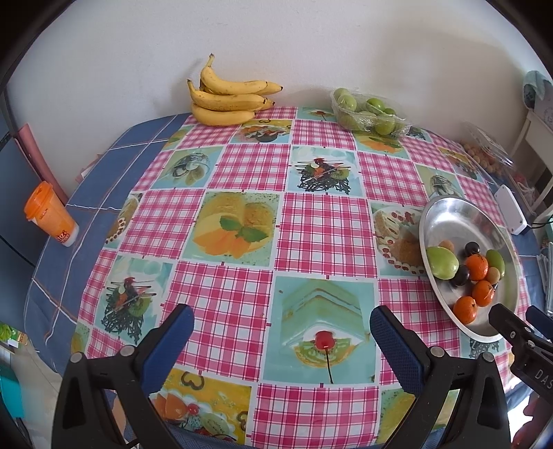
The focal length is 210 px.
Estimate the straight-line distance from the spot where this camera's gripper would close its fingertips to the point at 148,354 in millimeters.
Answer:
86

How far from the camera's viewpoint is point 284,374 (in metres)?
0.180

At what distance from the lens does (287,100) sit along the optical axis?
1.522ft

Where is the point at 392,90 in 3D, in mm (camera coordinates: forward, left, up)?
(387, -292, 399)

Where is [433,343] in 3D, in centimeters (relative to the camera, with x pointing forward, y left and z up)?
(18.2, -18.1, -11.8)

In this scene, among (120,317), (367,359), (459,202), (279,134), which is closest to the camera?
(367,359)

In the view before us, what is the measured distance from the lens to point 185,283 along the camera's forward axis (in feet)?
0.771

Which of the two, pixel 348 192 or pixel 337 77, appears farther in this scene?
pixel 337 77

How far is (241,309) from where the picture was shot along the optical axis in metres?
0.218

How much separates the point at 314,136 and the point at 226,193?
0.718 feet

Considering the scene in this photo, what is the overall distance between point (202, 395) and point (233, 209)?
0.240m

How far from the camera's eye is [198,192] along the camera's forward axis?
0.312m

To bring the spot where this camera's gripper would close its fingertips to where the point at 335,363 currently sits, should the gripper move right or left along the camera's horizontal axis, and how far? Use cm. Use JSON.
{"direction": "right", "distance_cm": 5.6}

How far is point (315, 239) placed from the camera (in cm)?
26.3

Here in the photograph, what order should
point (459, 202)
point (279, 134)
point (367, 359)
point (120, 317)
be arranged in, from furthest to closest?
point (279, 134), point (459, 202), point (120, 317), point (367, 359)

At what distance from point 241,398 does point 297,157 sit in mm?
361

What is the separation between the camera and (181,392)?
0.166m

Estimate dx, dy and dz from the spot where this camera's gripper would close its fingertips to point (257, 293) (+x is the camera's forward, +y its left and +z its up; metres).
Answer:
(0.098, 0.025, -0.020)

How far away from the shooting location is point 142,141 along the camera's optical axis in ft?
1.450

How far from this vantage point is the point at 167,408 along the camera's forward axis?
0.154 metres

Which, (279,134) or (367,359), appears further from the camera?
(279,134)

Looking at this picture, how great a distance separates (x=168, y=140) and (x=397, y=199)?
50.6 centimetres

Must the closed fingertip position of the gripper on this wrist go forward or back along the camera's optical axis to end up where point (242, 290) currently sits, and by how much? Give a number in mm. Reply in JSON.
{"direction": "forward", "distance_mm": 100}

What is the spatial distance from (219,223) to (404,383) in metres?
0.270

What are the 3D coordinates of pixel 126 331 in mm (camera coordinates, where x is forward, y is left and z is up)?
(198, 194, -111)

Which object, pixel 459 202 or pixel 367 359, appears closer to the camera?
pixel 367 359

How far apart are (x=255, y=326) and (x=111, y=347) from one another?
0.201 metres
